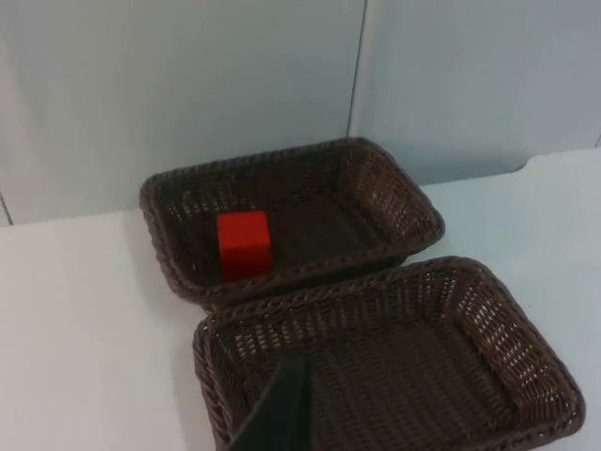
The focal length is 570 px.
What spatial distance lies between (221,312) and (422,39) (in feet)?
1.244

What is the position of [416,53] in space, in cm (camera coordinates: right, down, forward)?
(12.7, -20.8, 65.8)

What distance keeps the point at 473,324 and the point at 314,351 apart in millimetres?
159

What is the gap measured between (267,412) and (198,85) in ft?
1.837

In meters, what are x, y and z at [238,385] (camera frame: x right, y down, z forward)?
(-0.057, 0.131, 0.508)

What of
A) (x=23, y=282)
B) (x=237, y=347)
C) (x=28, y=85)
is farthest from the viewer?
(x=23, y=282)

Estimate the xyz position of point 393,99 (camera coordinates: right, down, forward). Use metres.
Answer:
(0.107, -0.165, 0.692)

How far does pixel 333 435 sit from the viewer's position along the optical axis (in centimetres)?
48.3

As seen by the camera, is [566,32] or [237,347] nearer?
[237,347]

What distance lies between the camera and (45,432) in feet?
1.589

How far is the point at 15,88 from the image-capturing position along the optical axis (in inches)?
21.73

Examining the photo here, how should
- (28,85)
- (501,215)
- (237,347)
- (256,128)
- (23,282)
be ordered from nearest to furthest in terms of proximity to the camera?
(237,347), (28,85), (23,282), (256,128), (501,215)

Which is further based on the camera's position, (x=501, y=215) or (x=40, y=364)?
(x=501, y=215)

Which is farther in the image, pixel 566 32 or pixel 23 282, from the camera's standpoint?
pixel 566 32

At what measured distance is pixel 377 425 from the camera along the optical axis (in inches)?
19.41

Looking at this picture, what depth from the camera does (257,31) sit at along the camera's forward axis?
58.5 cm

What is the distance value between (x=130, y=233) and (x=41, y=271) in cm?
10.0

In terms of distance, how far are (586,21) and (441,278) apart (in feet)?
1.262

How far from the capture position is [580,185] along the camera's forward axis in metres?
0.788

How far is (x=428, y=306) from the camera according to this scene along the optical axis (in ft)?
1.906

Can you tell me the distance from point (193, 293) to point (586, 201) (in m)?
0.541

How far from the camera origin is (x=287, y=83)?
63.5cm

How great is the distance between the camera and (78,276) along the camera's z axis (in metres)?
0.612
